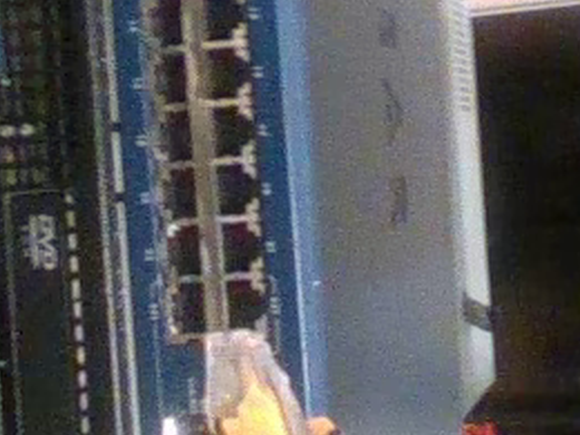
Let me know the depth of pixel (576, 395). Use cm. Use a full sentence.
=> The camera is separated from pixel (576, 395) by 102.9 cm.
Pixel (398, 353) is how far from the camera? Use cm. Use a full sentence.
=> From where the picture was taken, pixel (398, 353) is about 43.4 cm away.
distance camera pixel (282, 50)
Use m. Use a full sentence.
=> Seen from the camera, pixel (282, 50) lies at a depth of 0.329 m.
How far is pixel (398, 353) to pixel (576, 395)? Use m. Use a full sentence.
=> The estimated distance from pixel (576, 395) to pixel (398, 353) is 0.629 m.
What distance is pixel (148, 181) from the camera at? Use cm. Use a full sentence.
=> Relative to the camera, pixel (148, 181) sits at a depth of 33.8 cm.
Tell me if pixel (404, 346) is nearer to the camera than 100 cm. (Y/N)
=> Y
